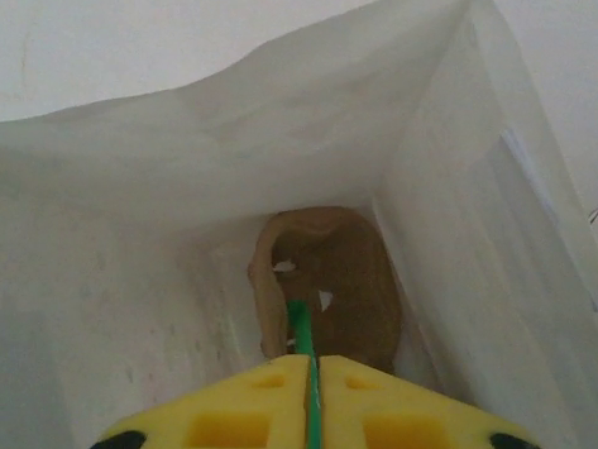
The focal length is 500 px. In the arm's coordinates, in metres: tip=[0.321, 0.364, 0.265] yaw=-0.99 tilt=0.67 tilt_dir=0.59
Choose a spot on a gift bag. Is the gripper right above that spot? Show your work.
Gift bag: at (85, 235)
Spot straight below the gripper: (316, 325)
Gap right in the picture ≈ -0.070 m
Gap up in the picture ≈ 0.034 m
Picture right, in the arm's axes = (cos(yaw), sin(yaw)) = (cos(-0.99), sin(-0.99)) = (0.549, -0.836)
Picture up, in the arm's axes = (-sin(yaw), cos(yaw)) = (0.836, 0.549)
Move = gap right × picture right + gap up × picture up = -0.070 × (0.549, -0.836) + 0.034 × (0.836, 0.549) = (-0.010, 0.077) m
New position = tip + move = (0.321, 0.364) + (-0.010, 0.077) = (0.311, 0.441) m
Length of the move = √((-0.010)² + 0.077²) = 0.078 m
Lined up (within 0.02 m)? 0.078 ≥ 0.02, so no
